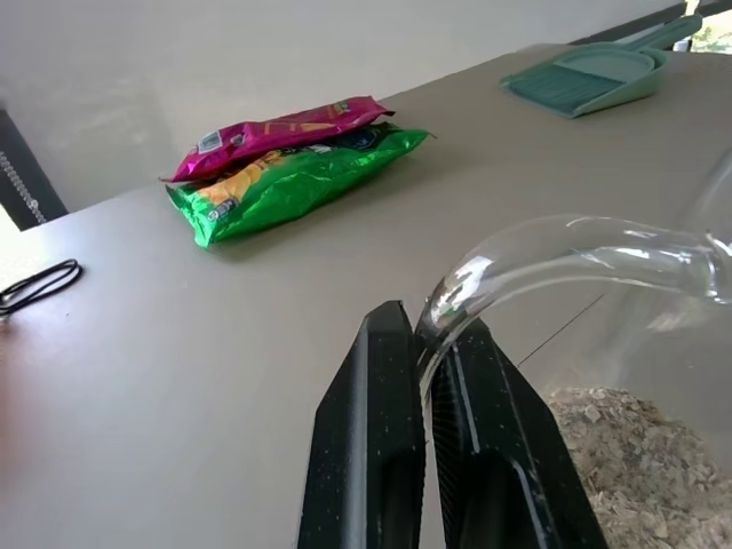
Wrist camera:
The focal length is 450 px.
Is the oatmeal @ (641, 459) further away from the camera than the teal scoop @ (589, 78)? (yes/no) no
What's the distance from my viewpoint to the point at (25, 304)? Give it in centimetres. 31.6 centimetres
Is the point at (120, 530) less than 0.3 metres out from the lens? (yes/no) yes
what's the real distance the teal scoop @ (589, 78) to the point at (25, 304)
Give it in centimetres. 55.7 centimetres
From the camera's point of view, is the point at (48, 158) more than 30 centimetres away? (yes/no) yes
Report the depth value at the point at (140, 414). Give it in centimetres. 21.4 centimetres
